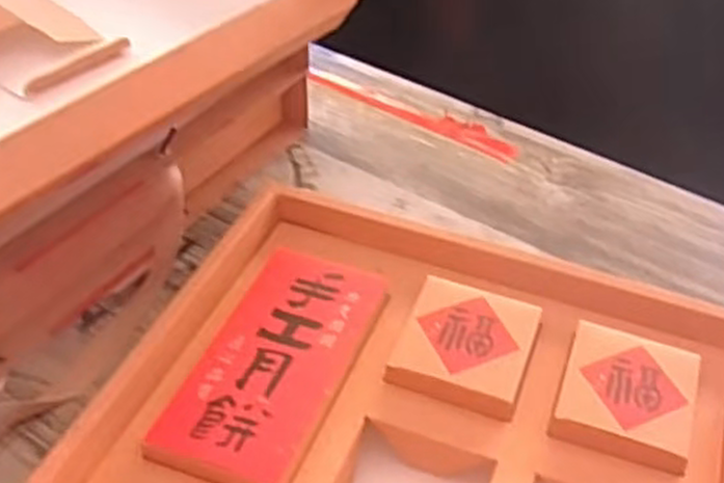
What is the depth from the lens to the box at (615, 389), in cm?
51.6
